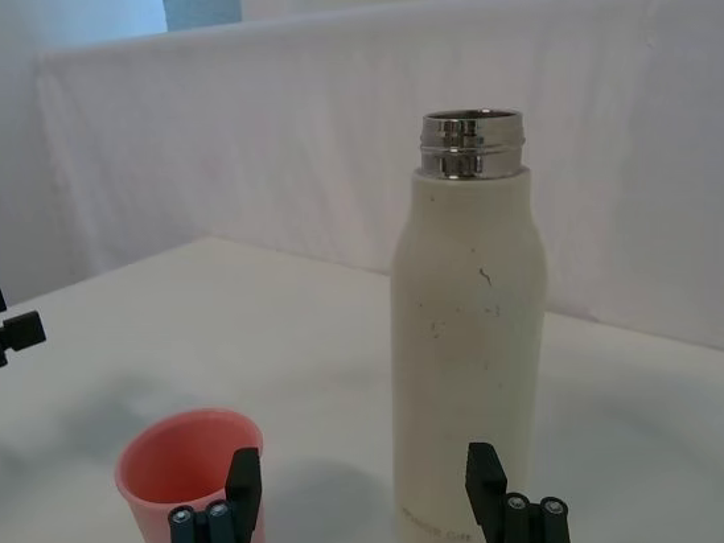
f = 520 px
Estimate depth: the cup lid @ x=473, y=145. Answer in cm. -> 19.7 cm
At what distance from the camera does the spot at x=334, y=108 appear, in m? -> 0.597 m
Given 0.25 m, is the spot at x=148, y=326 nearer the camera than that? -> No
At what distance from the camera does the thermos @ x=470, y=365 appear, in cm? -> 21.2 cm
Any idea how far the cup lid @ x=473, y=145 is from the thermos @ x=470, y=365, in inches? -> 3.4 in
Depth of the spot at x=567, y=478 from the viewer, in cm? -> 32.7 cm
